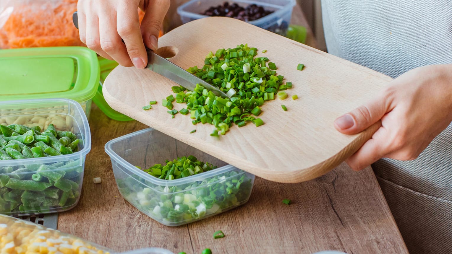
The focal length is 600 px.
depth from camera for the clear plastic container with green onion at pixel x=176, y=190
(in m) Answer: roughly 0.591 meters
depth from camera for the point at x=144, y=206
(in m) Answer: roughly 0.616 meters
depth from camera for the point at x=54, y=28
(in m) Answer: roughly 0.842 meters
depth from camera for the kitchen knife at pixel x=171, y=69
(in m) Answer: roughly 0.663 meters
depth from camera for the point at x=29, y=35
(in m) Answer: roughly 0.842 meters
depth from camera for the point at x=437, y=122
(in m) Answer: roughly 0.592 meters
